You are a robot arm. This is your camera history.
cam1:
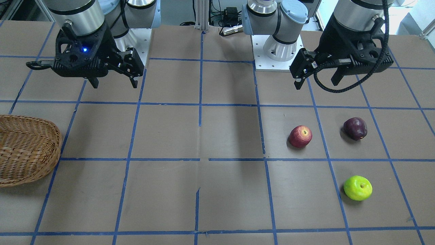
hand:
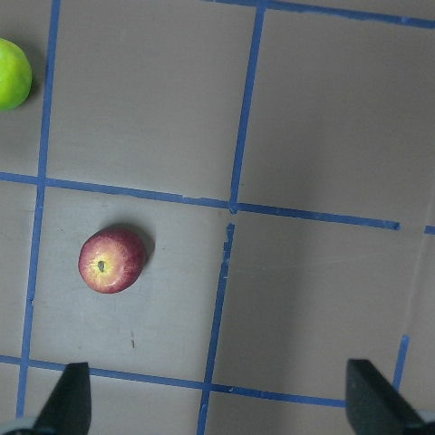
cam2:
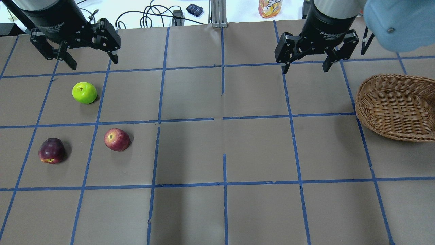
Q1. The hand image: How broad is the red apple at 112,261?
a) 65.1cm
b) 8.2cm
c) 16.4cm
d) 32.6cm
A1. b

